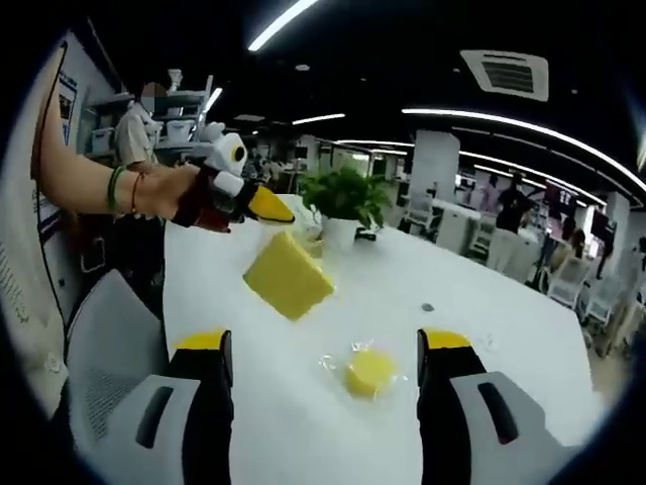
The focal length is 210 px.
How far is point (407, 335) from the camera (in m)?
0.420
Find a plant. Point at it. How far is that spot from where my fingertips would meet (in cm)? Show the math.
Where the fingertips would meet: at (342, 326), depth: about 12.8 cm
Plant: at (344, 194), depth: about 74.2 cm
Forward = object depth - fingertip depth = 74.2 - 12.8 = 61.4 cm
Right of the fingertips: about 6.1 cm
Down from the fingertips: about -21.3 cm
Total distance = sqrt(forward^2 + right^2 + down^2) = sqrt(61.4^2 + 6.1^2 + (-21.3)^2) = 65.3 cm
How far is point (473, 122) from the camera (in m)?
3.496
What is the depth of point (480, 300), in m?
0.556
